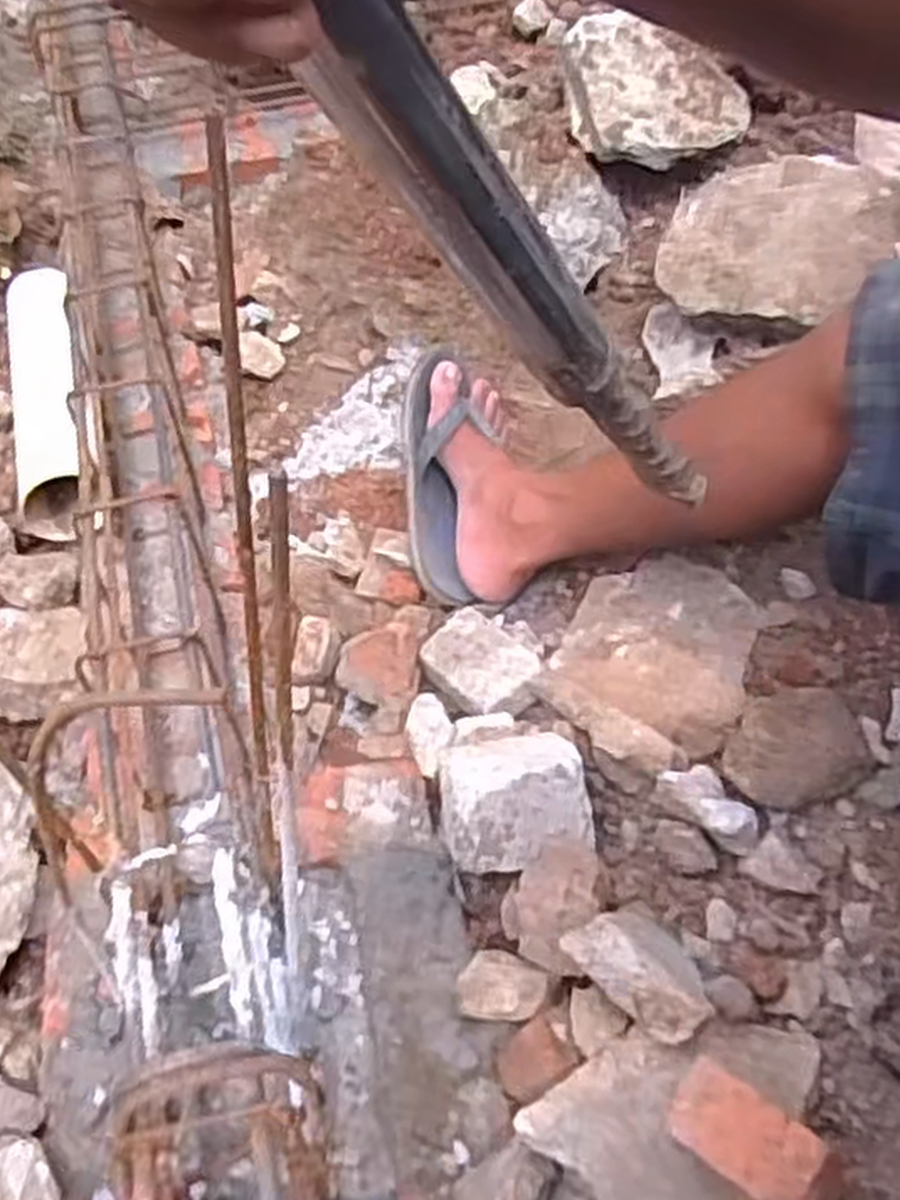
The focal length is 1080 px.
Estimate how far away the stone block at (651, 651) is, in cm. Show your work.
Endpoints: (709, 566), (608, 756)
Real span ≈ 17.4 cm
Apparent span = sqrt((709 - 608)^2 + (756 - 566)^2) = 215 px
Depth = focal length * real span / apparent span = 1080 * 17.4 / 215 = 87.4 cm
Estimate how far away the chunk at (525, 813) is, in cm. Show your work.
Endpoints: (438, 805), (592, 805)
Real span ≈ 11.4 cm
Apparent span = 592 - 438 = 154 px
Depth = focal length * real span / apparent span = 1080 * 11.4 / 154 = 79.9 cm
